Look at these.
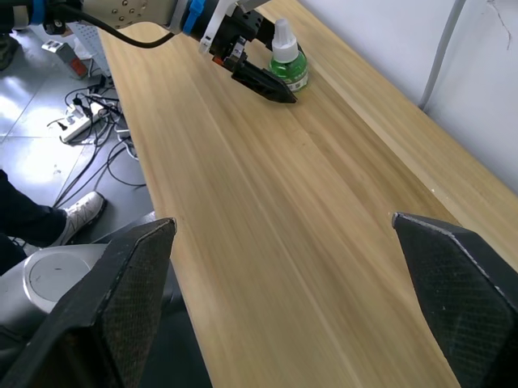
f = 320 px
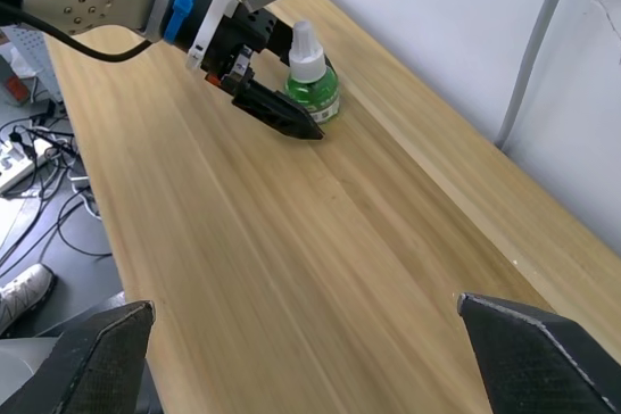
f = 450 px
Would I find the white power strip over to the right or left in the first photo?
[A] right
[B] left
B
